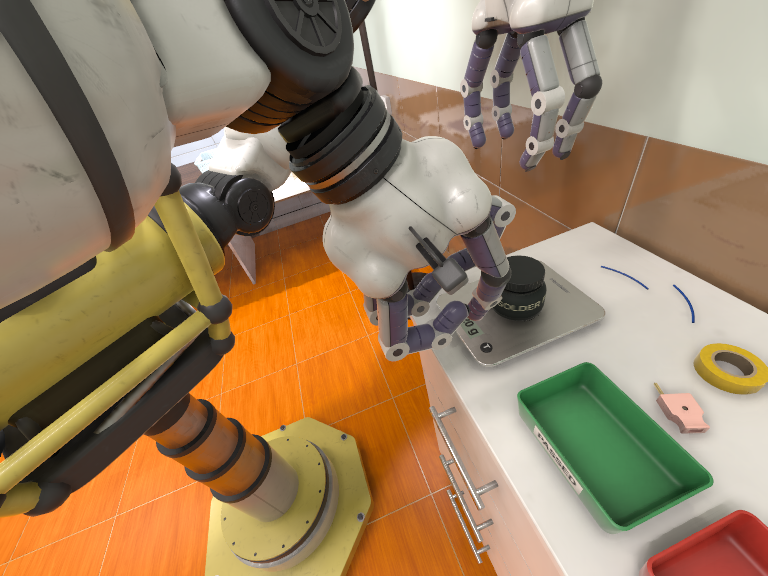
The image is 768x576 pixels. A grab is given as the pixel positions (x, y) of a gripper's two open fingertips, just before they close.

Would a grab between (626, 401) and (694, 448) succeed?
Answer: No

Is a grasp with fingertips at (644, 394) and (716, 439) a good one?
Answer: Yes

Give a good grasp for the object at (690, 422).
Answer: [[651, 409], [703, 407]]

